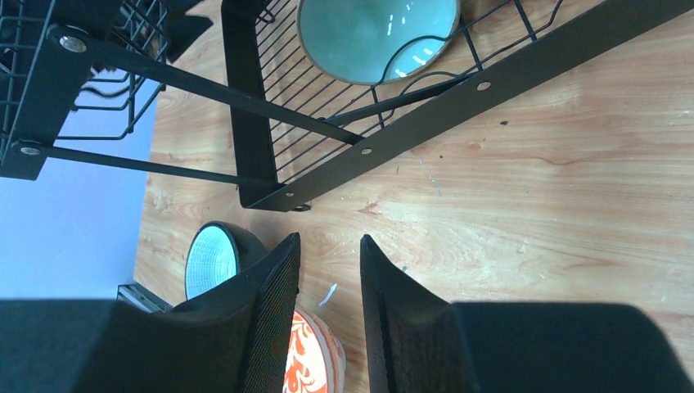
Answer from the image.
fingertips to the teal bowl near (355, 32): 0.219 m.
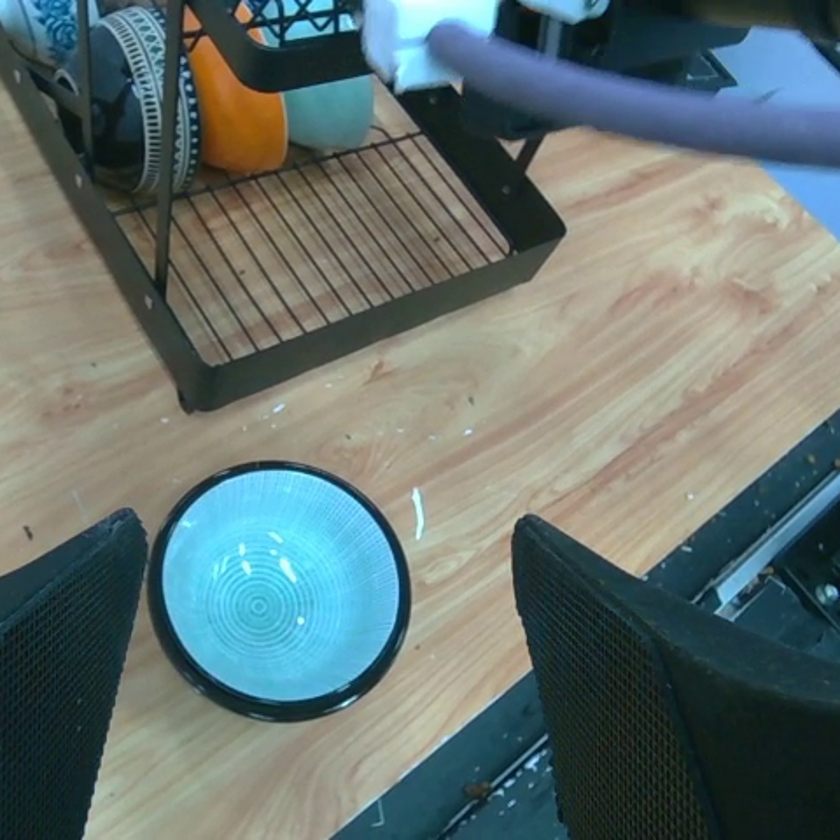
fingertips to the orange-patterned bowl near (242, 112): 0.383 m.
